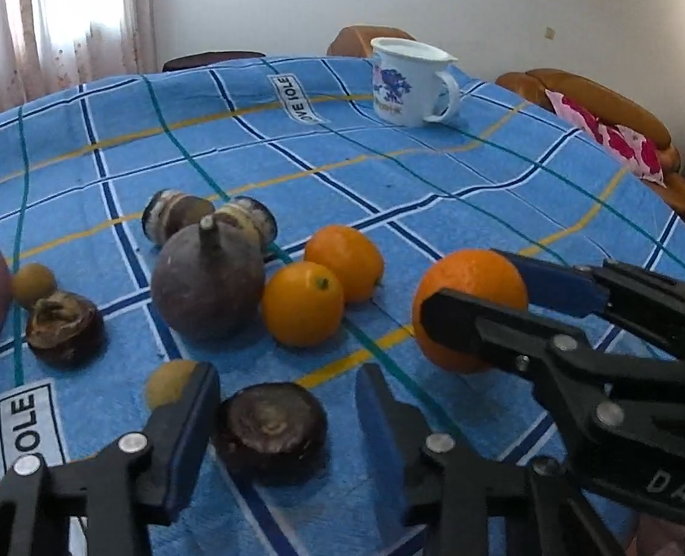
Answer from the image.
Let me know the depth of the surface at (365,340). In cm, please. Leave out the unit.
16.5

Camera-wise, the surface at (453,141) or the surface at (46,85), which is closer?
surface at (453,141)

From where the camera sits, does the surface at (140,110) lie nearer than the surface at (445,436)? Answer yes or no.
No.

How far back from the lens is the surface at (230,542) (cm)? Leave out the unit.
9.1

